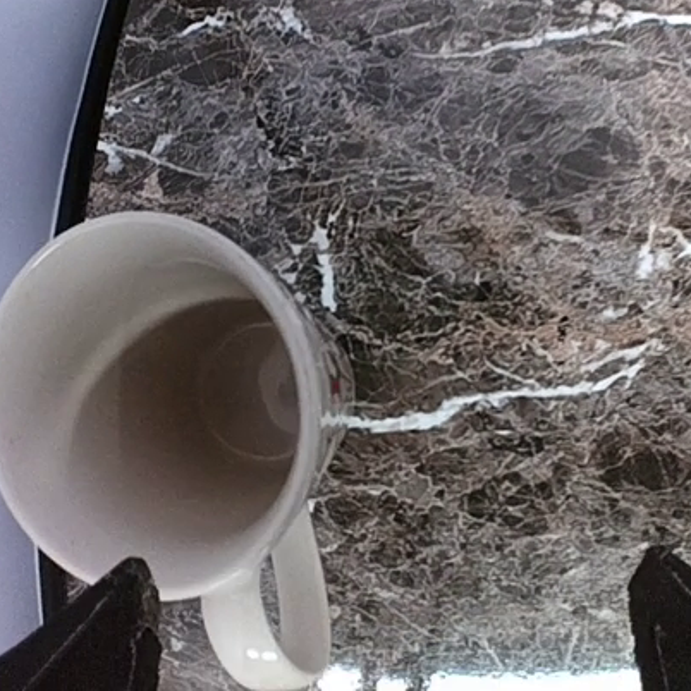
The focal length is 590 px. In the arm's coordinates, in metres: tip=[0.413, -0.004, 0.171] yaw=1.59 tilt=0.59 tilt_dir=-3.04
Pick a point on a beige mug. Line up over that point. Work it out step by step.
Beige mug: at (124, 416)
Going straight down, the gripper lands at: (415, 465)
Error right in the picture ≈ -0.096 m
Error up in the picture ≈ 0.025 m
Picture right, in the arm's axes = (cos(yaw), sin(yaw)) = (cos(1.59), sin(1.59)) = (-0.019, 1.000)
Picture up, in the arm's axes = (-sin(yaw), cos(yaw)) = (-1.000, -0.019)
Move = error right × picture right + error up × picture up = -0.096 × (-0.019, 1.000) + 0.025 × (-1.000, -0.019) = (-0.023, -0.096) m
Target = tip + move = (0.413, -0.004) + (-0.023, -0.096) = (0.390, -0.100) m
Distance to move = √((-0.023)² + (-0.096)²) = 0.099 m
Lined up to begin with (within 0.02 m)? 0.099 ≥ 0.02, so no
